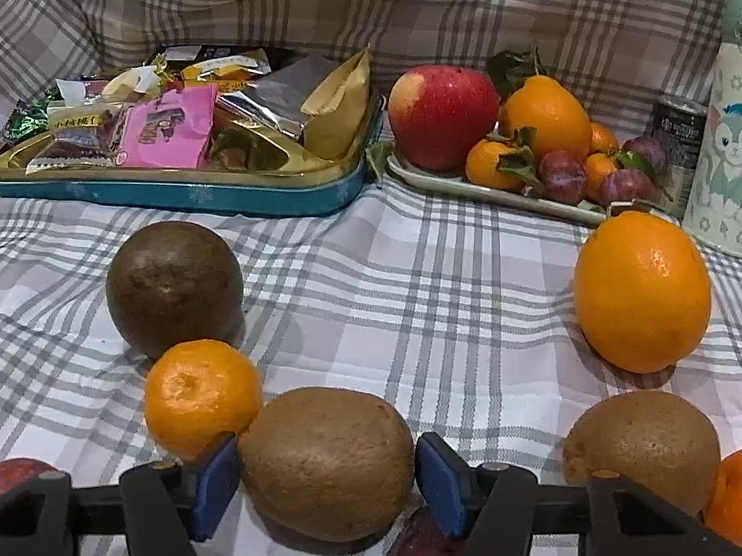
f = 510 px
Which side of the kiwi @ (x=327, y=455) needs a block so the dark plum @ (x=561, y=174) can't slide sideways into it, left or right, from the camera's view?
Right
Counting pixel columns from the left edge, does the dark plum sit in a higher-numbered column than the kiwi?
Yes
If pixel size alone were used to judge real size, would that method overestimate or underestimate the kiwi relative to the dark plum?
Overestimate
Suppose a depth sensor's output is colored so far things are bright and near things are dark. Which of the kiwi or the dark plum shows up brighter?
The dark plum
